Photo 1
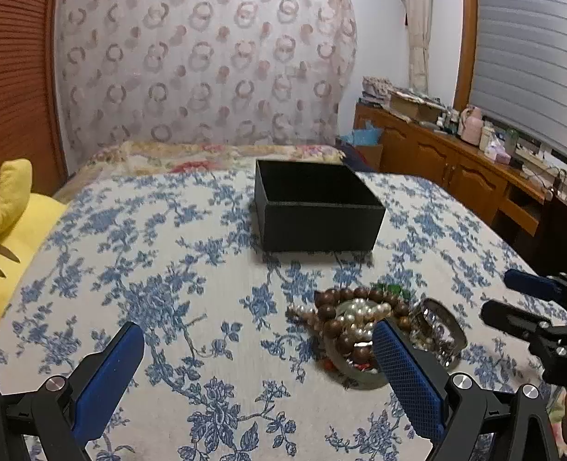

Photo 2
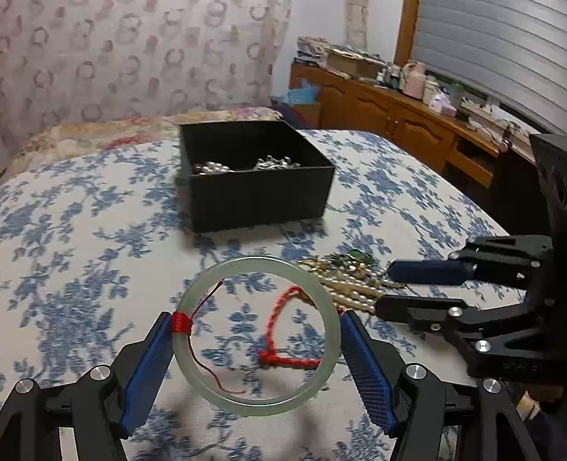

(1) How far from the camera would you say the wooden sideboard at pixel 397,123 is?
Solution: Close to 143.5 cm.
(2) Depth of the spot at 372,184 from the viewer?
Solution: Around 36.3 cm.
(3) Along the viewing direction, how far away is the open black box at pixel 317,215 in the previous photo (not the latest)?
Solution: 27.7 cm, roughly.
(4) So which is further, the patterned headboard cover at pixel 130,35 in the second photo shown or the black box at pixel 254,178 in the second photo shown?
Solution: The patterned headboard cover lies farther out.
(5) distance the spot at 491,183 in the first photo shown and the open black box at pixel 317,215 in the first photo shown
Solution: My estimate is 137.7 cm.
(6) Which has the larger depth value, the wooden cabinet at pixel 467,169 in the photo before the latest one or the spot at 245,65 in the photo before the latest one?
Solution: Looks like the spot at 245,65 in the photo before the latest one.
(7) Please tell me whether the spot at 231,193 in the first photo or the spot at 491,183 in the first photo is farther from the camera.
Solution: Looks like the spot at 491,183 in the first photo.
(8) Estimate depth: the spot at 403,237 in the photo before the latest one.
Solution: I'd estimate 35.5 cm.
